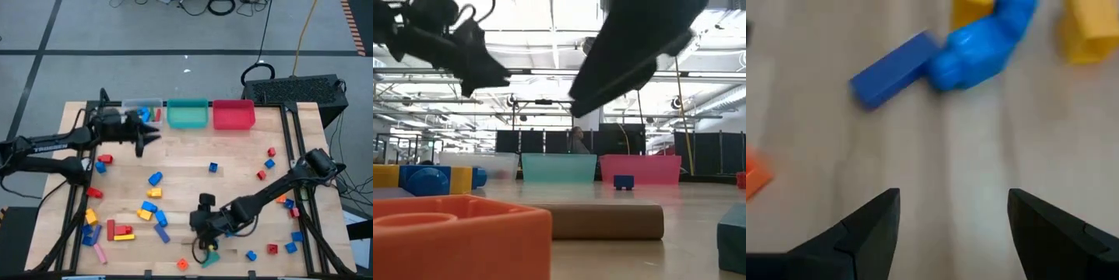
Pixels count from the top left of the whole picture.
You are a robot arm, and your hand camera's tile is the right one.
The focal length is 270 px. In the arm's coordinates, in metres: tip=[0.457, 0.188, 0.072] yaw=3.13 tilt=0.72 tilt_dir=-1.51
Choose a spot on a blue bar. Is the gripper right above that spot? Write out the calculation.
Blue bar: pixel (894, 71)
Going straight down, the gripper lands at: (952, 219)
Offset right in the image ≈ -0.039 m
Offset up in the image ≈ 0.103 m
Image right, in the arm's axes = (cos(yaw), sin(yaw)) = (cos(3.13), sin(3.13)) = (-1.000, 0.012)
Image up, in the arm's axes = (-sin(yaw), cos(yaw)) = (-0.012, -1.000)
Move = offset right × image right + offset up × image up = -0.039 × (-1.000, 0.012) + 0.103 × (-0.012, -1.000) = (0.038, -0.103) m
Target = tip + move = (0.457, 0.188) + (0.038, -0.103) = (0.495, 0.085) m
Distance to move = √(0.038² + (-0.103)²) = 0.110 m
Lined up (within 0.02 m)? 0.110 ≥ 0.02, so no
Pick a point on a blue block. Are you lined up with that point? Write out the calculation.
Blue block: pixel (982, 50)
Going straight down, the gripper lands at: (952, 219)
Offset right in the image ≈ 0.025 m
Offset up in the image ≈ 0.110 m
Image right, in the arm's axes = (cos(yaw), sin(yaw)) = (cos(3.13), sin(3.13)) = (-1.000, 0.012)
Image up, in the arm's axes = (-sin(yaw), cos(yaw)) = (-0.012, -1.000)
Move = offset right × image right + offset up × image up = 0.025 × (-1.000, 0.012) + 0.110 × (-0.012, -1.000) = (-0.026, -0.110) m
Target = tip + move = (0.457, 0.188) + (-0.026, -0.110) = (0.431, 0.078) m
Distance to move = √((-0.026)² + (-0.110)²) = 0.113 m
Lined up (within 0.02 m)? 0.113 ≥ 0.02, so no
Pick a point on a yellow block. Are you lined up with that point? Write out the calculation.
Yellow block: pixel (1090, 32)
Going straight down, the gripper lands at: (952, 219)
Offset right in the image ≈ 0.103 m
Offset up in the image ≈ 0.126 m
Image right, in the arm's axes = (cos(yaw), sin(yaw)) = (cos(3.13), sin(3.13)) = (-1.000, 0.012)
Image up, in the arm's axes = (-sin(yaw), cos(yaw)) = (-0.012, -1.000)
Move = offset right × image right + offset up × image up = 0.103 × (-1.000, 0.012) + 0.126 × (-0.012, -1.000) = (-0.105, -0.125) m
Target = tip + move = (0.457, 0.188) + (-0.105, -0.125) = (0.352, 0.063) m
Distance to move = √((-0.105)² + (-0.125)²) = 0.163 m
Lined up (within 0.02 m)? 0.163 ≥ 0.02, so no
